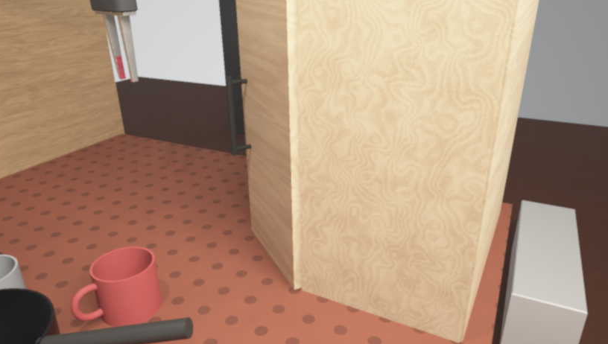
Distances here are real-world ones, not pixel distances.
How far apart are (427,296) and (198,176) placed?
2.307ft

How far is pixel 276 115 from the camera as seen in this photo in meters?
0.640

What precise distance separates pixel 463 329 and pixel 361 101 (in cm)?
33.4

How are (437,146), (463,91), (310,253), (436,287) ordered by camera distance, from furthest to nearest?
1. (310,253)
2. (436,287)
3. (437,146)
4. (463,91)

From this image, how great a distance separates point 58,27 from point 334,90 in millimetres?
991

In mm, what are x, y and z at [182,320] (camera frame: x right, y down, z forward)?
(-129, 157, 473)

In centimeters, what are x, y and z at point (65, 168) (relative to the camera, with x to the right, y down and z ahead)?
(-63.0, -0.9, 118.9)

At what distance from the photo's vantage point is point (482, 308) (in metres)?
0.666

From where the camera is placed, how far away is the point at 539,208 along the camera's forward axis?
203.9 cm

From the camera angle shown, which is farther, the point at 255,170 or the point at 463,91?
the point at 255,170

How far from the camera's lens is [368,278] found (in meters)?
0.639

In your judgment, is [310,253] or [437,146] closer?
[437,146]

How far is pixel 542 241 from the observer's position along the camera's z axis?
5.860 feet

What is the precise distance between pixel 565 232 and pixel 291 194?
1.647 metres

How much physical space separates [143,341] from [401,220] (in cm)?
33.5

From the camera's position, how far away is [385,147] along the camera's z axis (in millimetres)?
553

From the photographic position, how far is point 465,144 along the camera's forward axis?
0.504 m

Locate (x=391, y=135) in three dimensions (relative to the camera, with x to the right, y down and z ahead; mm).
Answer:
(107, -45, 544)

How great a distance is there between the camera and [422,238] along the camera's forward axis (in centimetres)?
57.4

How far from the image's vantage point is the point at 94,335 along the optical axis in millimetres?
482

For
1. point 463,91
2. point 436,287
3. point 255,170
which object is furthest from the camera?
point 255,170

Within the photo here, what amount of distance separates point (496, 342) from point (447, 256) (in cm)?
134.5

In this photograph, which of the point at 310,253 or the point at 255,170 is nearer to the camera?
the point at 310,253
